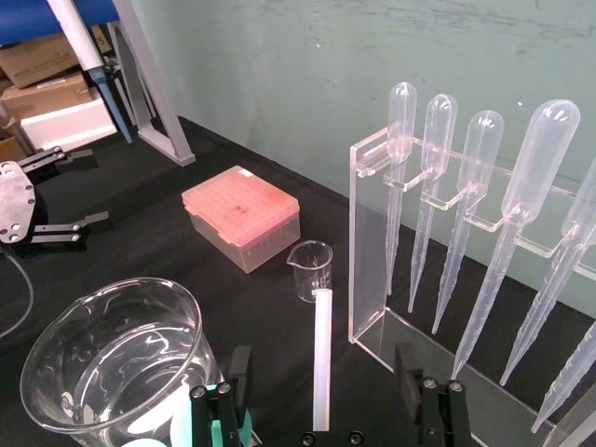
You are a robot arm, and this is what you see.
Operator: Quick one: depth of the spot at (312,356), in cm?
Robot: Roughly 31.2 centimeters.
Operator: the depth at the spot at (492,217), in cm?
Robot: Its depth is about 16.6 centimeters.
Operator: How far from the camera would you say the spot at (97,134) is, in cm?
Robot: I'd estimate 149.3 centimeters.
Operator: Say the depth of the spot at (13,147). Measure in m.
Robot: About 1.379 meters.
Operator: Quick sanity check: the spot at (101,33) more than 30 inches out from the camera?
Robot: Yes.
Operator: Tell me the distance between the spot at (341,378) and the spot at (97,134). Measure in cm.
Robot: Close to 156.6 centimeters.
